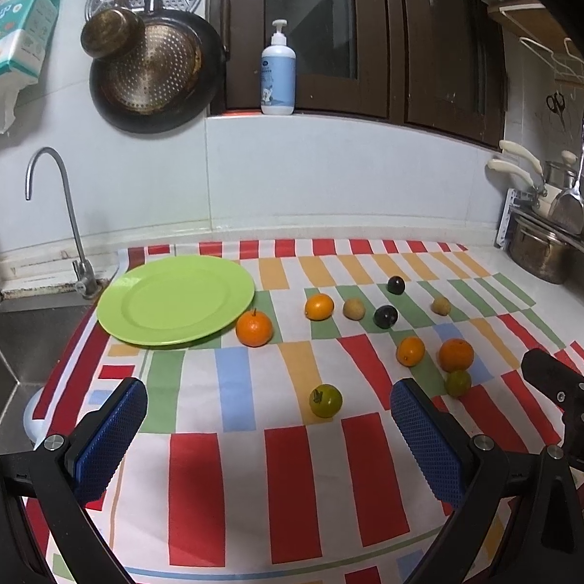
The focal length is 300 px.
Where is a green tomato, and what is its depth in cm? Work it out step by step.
Position in the image: (324, 400)
Endpoints: (313, 413), (337, 389)
Apparent size = sqrt((337 - 313)^2 + (413 - 389)^2) = 34 px
Physical size: about 2.8 cm
Distance = focal length * physical size / apparent size = 300 * 2.8 / 34 = 24.7 cm
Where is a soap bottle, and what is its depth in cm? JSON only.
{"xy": [278, 58], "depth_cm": 37.8}
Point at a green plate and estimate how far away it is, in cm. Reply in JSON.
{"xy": [176, 300], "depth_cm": 39.5}
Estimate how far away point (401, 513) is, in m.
0.16
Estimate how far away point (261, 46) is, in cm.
40.7
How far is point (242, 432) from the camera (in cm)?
23.1
